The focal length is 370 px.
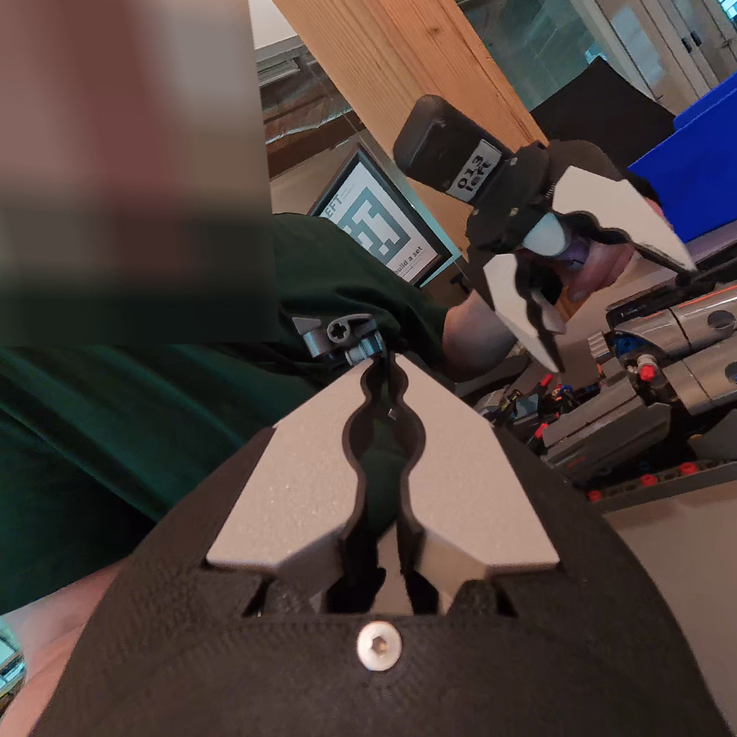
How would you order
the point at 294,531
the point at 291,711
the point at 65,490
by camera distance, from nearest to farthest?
the point at 291,711, the point at 294,531, the point at 65,490

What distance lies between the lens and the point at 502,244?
265 millimetres

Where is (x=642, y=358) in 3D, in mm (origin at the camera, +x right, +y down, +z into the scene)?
(125, -4, 162)

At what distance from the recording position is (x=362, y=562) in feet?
0.89

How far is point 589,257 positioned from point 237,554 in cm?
29.1

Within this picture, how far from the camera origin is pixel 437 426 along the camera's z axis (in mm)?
94

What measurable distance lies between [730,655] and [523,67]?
13.527ft

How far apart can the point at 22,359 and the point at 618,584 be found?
35.8 cm

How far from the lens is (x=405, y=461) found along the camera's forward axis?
33.4 centimetres

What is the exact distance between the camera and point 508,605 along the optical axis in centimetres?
5.5

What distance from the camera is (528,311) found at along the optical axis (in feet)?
0.75

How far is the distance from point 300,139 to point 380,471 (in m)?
3.75

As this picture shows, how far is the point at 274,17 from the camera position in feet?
7.01

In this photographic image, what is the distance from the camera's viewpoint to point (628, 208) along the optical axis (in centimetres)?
19.1

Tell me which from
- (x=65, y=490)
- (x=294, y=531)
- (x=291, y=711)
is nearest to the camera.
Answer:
(x=291, y=711)

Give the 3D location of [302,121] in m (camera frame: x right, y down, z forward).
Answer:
(-0.524, -2.012, 3.194)

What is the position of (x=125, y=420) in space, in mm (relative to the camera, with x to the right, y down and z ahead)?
(-185, 41, 290)

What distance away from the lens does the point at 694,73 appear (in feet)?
11.58

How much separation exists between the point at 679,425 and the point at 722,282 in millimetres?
65

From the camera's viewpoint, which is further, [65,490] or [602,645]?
[65,490]

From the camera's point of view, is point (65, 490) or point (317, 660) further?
point (65, 490)

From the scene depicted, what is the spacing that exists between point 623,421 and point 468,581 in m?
0.13
